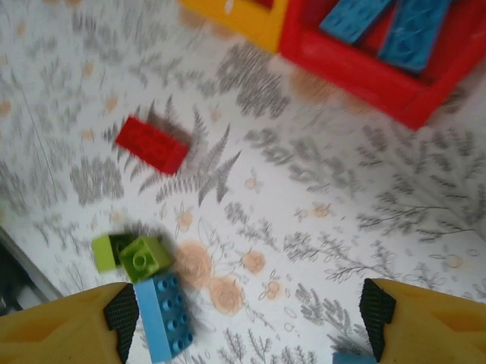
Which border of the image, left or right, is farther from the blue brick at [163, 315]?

right

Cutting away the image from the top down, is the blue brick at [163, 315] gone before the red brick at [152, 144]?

no

